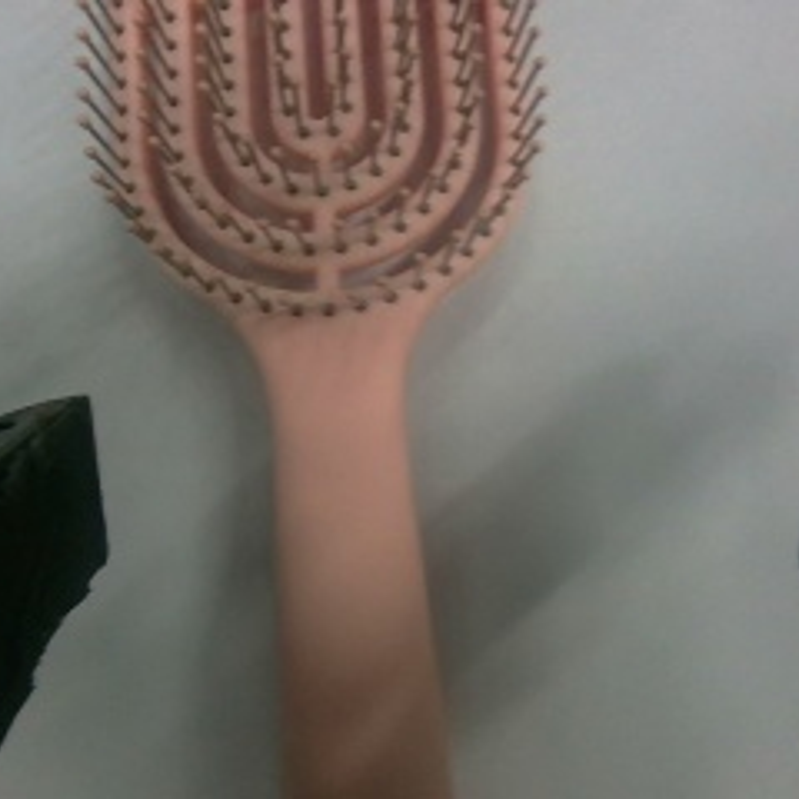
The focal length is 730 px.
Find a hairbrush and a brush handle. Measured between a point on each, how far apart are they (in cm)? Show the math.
Hairbrush: at (314, 128), depth ≈ 11.6 cm
Brush handle: at (364, 697), depth ≈ 10.6 cm
Gap in the image plane ≈ 8.8 cm
Depth gap = 11.6 − 10.6 = 1.0 cm
Straight-line distance = √(gap in the image plane² + depth gap²) = √(8.8² + 1.0²) = 8.9 cm
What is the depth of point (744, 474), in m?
0.134
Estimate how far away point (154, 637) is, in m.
0.131
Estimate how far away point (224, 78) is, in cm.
11.7
